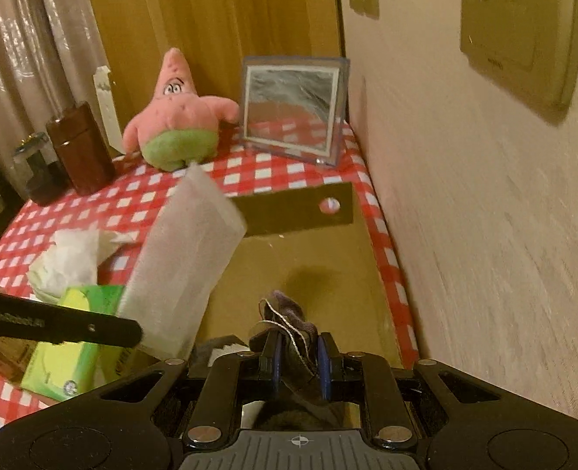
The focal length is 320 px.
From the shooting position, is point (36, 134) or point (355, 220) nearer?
point (355, 220)

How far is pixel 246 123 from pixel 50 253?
39.8 centimetres

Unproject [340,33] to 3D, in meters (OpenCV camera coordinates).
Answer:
(0.097, -0.396, 0.546)

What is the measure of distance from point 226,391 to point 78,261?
414mm

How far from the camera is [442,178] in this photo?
0.208m

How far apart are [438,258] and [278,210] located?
20.6cm

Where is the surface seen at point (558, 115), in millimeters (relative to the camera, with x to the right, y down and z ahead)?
(92, -44, 78)

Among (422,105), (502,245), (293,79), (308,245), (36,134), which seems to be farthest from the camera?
(36,134)

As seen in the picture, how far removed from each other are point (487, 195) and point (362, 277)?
0.204 meters

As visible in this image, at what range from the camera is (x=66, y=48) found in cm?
114.6

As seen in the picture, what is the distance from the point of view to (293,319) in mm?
139

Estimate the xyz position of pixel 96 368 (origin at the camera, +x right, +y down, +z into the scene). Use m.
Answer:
(-0.162, 0.107, 0.221)

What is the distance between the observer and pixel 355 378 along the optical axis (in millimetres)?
86

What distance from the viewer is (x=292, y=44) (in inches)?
22.21

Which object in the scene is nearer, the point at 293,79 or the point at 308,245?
the point at 308,245

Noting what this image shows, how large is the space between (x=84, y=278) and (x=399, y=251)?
401 mm

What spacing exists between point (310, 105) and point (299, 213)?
0.640ft

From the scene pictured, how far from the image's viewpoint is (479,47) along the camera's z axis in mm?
114

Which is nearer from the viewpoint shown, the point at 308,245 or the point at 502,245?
the point at 502,245

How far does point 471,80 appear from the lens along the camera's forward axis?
0.451ft

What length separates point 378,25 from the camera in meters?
0.297

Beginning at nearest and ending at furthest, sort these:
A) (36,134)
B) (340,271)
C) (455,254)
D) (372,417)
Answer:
(372,417), (455,254), (340,271), (36,134)

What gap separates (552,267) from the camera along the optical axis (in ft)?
0.303
